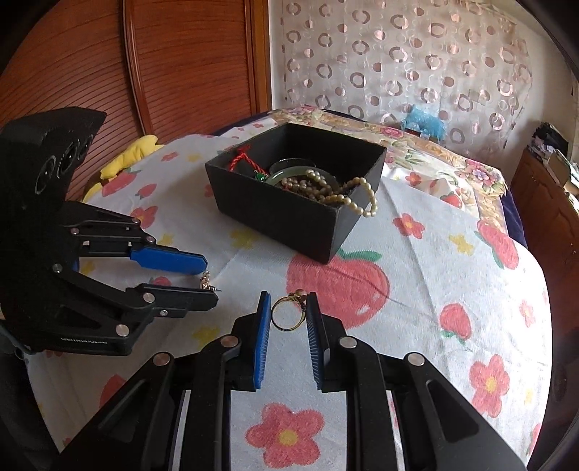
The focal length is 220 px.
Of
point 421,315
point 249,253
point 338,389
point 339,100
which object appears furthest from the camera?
point 339,100

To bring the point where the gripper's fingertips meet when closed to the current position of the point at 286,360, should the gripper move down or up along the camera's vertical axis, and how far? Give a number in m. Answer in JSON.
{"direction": "down", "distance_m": 0.036}

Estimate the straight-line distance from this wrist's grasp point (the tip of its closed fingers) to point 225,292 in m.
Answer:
0.056

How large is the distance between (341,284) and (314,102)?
7.074 feet

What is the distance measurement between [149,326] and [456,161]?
1.338 m

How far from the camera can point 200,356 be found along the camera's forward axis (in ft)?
0.218

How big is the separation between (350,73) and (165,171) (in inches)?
75.09

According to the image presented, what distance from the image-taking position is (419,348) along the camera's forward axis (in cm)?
12.2

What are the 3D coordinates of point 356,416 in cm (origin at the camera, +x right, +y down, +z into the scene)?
(1.8, 4.6, 4.5)

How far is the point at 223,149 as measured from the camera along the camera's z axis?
32.8cm

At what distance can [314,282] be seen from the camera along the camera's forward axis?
16.3 centimetres

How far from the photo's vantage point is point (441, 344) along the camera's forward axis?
121 millimetres

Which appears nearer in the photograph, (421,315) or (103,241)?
(103,241)

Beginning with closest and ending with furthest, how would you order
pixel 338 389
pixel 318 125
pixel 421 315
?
1. pixel 338 389
2. pixel 421 315
3. pixel 318 125

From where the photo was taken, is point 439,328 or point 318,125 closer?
point 439,328

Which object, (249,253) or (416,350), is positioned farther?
(249,253)

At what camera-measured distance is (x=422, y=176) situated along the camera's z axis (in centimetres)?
71.7

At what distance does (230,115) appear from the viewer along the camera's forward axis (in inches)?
41.03

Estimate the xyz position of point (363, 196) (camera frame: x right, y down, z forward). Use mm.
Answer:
(61, -39, 173)

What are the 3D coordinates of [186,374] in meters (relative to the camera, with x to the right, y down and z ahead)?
(-0.036, 0.047, 0.064)

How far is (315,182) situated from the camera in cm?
20.1

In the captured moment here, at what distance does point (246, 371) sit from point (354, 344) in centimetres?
4.1

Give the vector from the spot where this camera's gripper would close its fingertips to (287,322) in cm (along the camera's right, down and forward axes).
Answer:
(-0.2, 1.6, 1.4)

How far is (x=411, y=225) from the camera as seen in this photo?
0.200 metres

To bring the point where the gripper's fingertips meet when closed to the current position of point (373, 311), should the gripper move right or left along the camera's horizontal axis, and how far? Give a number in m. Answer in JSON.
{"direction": "right", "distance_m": 0.059}

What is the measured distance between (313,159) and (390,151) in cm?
88.4

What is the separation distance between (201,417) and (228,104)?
1274 millimetres
